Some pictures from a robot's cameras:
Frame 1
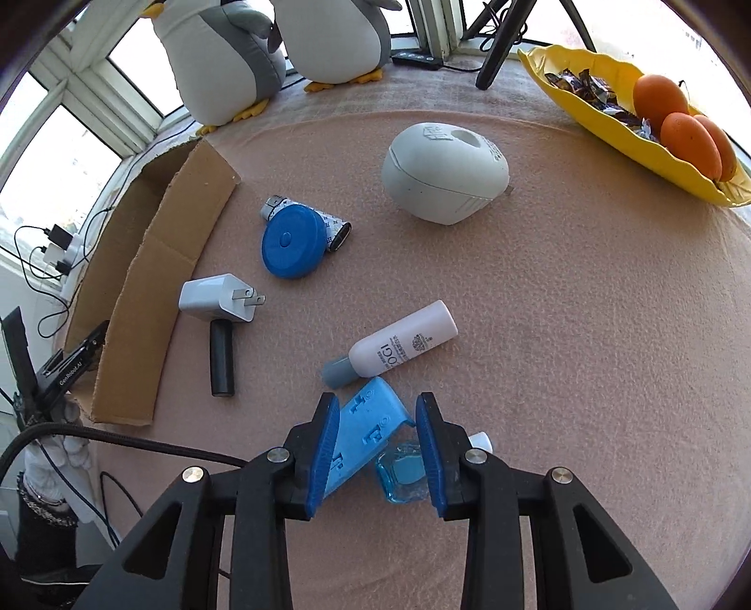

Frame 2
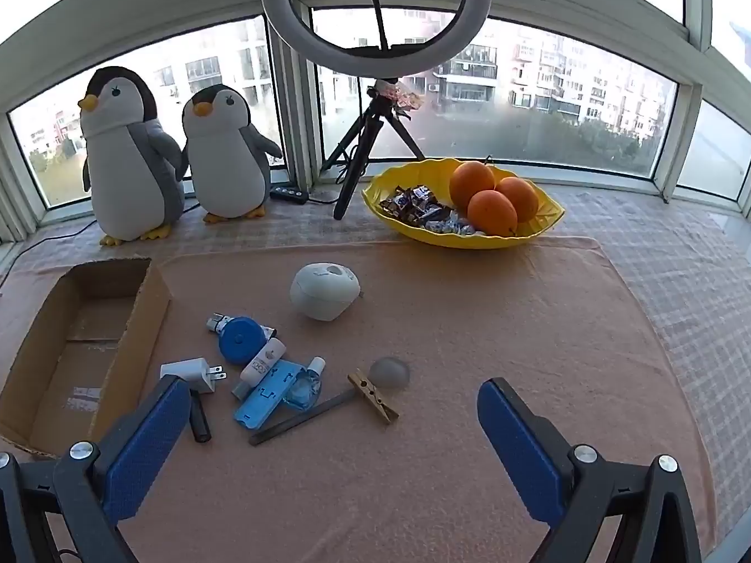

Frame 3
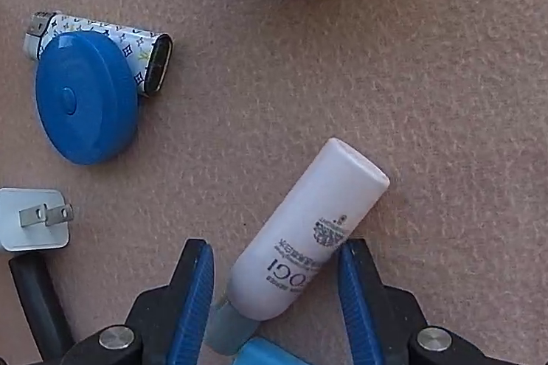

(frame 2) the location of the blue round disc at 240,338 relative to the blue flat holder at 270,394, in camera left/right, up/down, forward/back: 3.8 centimetres left, 4.4 centimetres up and 4.1 centimetres forward
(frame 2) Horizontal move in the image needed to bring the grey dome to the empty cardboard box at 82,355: left.
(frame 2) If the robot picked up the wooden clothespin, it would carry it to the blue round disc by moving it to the left in the frame.
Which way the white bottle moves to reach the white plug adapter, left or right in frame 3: left.
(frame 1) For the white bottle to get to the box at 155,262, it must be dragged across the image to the left.
